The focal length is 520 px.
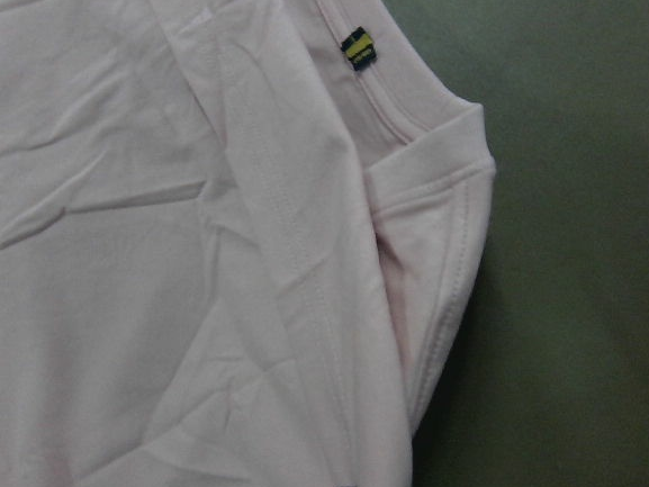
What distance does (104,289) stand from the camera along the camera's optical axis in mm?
252

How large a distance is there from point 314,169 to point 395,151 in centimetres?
3.5

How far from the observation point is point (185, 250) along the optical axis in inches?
9.58

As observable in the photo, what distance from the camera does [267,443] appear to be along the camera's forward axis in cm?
22.4

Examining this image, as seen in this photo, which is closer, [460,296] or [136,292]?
[460,296]

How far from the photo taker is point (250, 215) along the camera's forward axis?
23.4 centimetres

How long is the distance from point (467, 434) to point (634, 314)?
8.4 cm

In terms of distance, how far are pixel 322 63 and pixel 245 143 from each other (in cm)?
4.9

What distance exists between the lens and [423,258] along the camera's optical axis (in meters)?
0.200

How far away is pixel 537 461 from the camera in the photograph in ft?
0.710

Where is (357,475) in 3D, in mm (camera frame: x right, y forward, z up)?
(11, 180, -80)

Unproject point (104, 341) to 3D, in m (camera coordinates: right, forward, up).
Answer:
(-0.106, 0.251, -0.047)

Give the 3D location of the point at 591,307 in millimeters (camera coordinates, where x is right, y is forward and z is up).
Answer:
(108, 211, -26)

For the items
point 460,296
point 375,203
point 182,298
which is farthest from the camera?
point 182,298

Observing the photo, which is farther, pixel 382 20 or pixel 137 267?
pixel 137 267

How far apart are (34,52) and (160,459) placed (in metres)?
0.206

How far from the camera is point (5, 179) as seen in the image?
0.258 meters

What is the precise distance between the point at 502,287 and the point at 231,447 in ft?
0.448

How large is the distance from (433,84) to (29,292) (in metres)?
0.216

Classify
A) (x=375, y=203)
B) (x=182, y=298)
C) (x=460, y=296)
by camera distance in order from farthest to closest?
(x=182, y=298) → (x=375, y=203) → (x=460, y=296)

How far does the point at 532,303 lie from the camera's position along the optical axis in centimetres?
21.5

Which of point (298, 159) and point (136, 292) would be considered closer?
point (298, 159)

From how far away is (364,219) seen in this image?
205 mm
